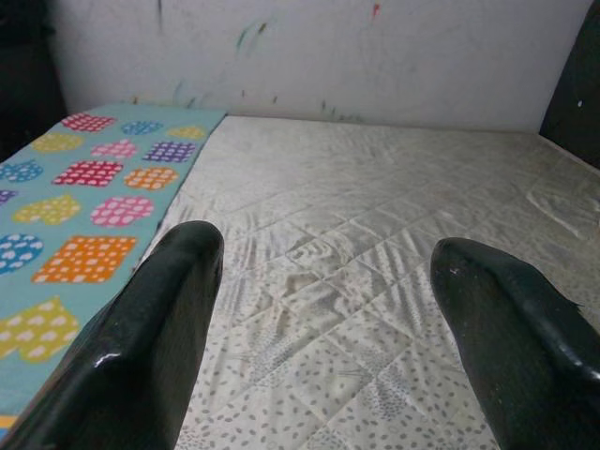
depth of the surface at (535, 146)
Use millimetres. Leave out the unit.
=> 1322
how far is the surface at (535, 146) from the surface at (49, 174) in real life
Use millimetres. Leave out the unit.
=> 1476
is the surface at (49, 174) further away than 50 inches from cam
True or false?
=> False.
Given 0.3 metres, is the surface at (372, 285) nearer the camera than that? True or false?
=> False.
